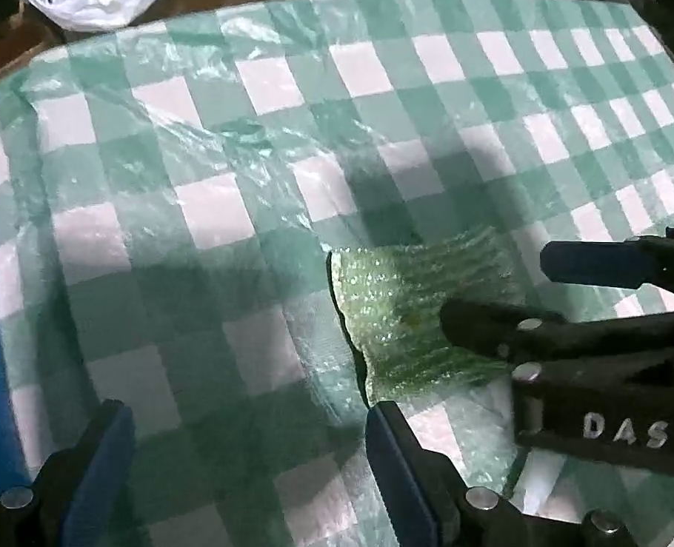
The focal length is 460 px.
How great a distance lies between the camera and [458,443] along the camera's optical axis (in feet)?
0.672

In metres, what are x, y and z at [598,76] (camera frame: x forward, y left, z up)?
(0.322, -0.235, 0.168)

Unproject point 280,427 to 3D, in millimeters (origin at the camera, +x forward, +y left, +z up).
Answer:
(182, 22, -65)

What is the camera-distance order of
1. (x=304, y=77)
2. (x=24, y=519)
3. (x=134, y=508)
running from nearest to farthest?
(x=24, y=519), (x=134, y=508), (x=304, y=77)

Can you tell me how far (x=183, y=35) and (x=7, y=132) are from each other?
11.1cm

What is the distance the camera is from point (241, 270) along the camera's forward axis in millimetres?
200

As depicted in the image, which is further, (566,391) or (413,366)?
(413,366)

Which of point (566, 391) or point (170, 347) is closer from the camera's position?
point (566, 391)

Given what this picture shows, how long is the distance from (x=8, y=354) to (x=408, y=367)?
0.178 m

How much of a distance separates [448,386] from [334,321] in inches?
2.56

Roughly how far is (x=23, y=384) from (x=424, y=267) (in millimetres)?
192

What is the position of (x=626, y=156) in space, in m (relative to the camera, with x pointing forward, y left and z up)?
(0.305, -0.239, 0.093)

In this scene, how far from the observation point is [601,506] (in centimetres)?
20.0

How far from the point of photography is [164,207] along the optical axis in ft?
0.641

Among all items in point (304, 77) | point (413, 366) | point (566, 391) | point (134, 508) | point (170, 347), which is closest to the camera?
point (566, 391)

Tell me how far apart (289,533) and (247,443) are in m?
0.043

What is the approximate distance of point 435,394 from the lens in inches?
8.26

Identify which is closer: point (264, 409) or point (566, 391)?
point (566, 391)

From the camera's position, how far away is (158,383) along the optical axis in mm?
169

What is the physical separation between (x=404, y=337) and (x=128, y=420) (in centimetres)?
12.9

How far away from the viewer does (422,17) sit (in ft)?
0.889

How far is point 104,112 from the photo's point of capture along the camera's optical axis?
0.197 meters

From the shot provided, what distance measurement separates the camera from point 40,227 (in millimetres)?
172
